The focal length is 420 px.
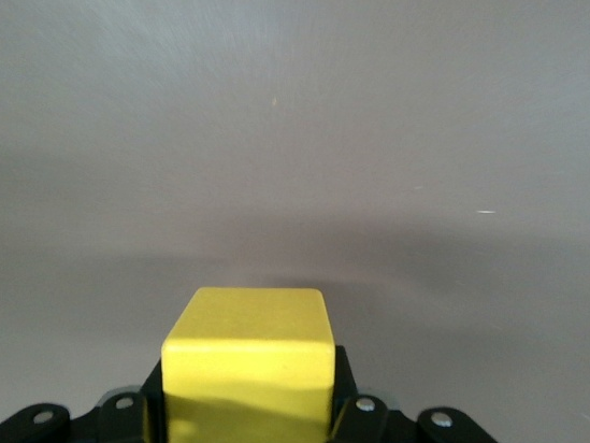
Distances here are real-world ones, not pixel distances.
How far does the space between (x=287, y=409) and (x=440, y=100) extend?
0.168m

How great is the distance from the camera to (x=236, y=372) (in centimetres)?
12.9

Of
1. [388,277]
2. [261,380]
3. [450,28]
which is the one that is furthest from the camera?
[388,277]

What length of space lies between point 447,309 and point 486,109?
0.112 m

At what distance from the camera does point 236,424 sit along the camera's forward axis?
0.433 ft

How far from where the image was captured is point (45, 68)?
21.4cm

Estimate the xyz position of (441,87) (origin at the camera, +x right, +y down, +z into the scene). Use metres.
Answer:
(0.076, -0.070, 0.216)

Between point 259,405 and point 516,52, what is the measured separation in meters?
0.207

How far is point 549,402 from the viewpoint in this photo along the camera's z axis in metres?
0.252

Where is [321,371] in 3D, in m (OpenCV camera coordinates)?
(0.008, 0.046, 0.128)

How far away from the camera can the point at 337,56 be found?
0.213 metres

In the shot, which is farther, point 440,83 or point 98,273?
point 98,273

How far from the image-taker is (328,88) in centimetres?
21.6

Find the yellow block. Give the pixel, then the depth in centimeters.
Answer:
(246, 371), 12.9 centimeters

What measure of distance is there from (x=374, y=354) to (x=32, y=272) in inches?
8.08

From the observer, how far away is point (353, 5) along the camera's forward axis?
0.682 feet

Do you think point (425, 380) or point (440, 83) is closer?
point (440, 83)

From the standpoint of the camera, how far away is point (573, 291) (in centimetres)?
23.8
